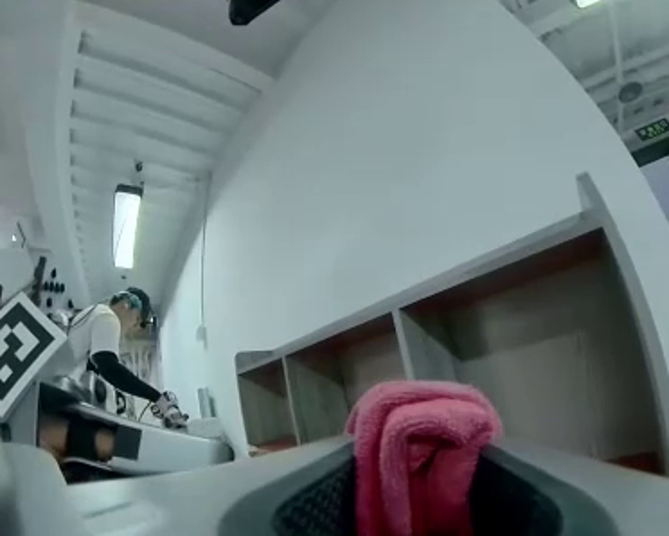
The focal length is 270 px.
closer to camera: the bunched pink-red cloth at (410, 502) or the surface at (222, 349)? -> The bunched pink-red cloth at (410, 502).
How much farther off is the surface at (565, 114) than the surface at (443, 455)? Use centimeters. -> Approximately 21.9 centimeters.
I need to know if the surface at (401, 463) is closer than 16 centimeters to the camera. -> Yes.
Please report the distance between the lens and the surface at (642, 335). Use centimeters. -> Approximately 12.8 centimeters.
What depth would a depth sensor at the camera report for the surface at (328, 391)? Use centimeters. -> Approximately 56.5 centimeters.
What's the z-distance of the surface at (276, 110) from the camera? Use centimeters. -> Approximately 128.2 centimeters.
